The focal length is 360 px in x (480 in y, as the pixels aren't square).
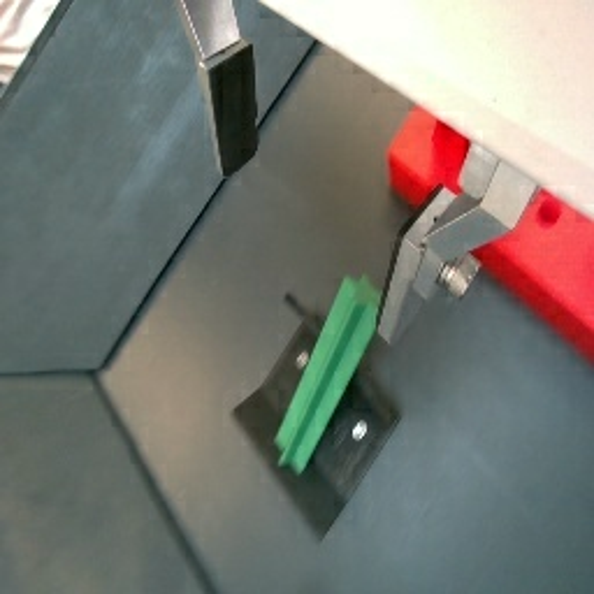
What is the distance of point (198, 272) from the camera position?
0.435 m

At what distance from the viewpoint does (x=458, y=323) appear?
339mm

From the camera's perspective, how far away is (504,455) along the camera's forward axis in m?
0.309

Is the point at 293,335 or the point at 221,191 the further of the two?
the point at 221,191

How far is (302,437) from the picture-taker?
32.5 cm

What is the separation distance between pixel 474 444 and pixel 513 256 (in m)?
0.127

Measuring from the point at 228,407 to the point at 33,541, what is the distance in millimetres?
205

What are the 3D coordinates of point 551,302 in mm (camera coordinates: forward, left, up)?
(288, -209, -4)

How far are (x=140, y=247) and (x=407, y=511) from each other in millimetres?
358

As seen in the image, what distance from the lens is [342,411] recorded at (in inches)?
13.78

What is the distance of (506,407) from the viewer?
1.032 ft

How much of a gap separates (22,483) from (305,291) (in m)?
0.328

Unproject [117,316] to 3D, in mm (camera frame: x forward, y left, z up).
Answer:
(441, 212, -18)

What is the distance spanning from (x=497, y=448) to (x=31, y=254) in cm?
50.1

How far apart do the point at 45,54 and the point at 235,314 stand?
0.925ft

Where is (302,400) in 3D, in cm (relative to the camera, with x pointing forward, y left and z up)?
(31.5, -1.1, -6.7)

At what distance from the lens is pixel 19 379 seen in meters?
0.428

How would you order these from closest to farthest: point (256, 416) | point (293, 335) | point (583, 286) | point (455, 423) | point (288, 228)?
point (583, 286)
point (455, 423)
point (256, 416)
point (293, 335)
point (288, 228)

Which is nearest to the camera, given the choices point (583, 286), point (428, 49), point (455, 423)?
point (428, 49)

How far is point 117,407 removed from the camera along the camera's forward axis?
43.8cm

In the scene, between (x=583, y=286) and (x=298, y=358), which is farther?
(x=298, y=358)

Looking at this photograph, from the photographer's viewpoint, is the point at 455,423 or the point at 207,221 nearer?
the point at 455,423

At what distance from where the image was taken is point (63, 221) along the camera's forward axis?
40.6 centimetres
